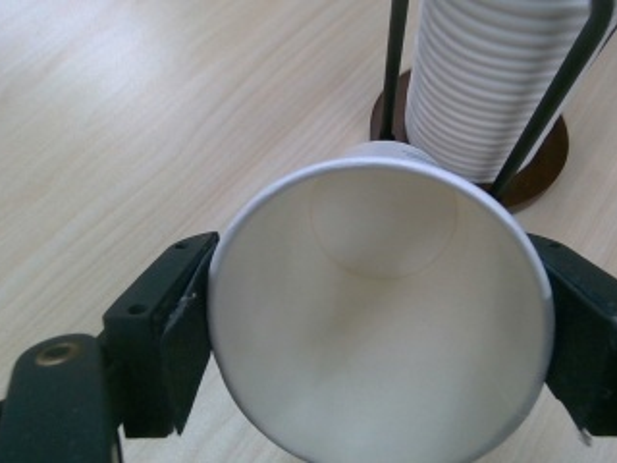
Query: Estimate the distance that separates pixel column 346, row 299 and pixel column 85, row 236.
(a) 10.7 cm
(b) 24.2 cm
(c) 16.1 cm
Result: (c) 16.1 cm
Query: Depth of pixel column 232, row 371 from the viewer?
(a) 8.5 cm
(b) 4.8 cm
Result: (a) 8.5 cm
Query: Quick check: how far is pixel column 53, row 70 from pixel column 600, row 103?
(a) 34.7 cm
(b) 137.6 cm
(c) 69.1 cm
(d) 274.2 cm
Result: (a) 34.7 cm
